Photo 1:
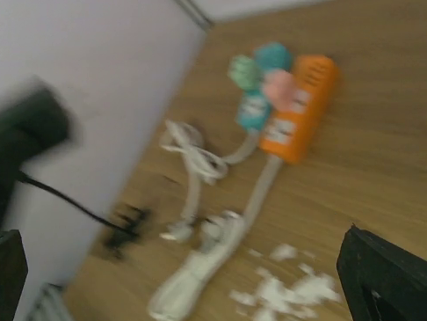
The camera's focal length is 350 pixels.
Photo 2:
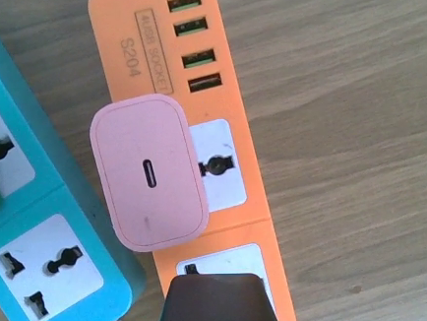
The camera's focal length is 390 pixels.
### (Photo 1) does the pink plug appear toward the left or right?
Right

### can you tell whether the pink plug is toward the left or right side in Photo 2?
Left

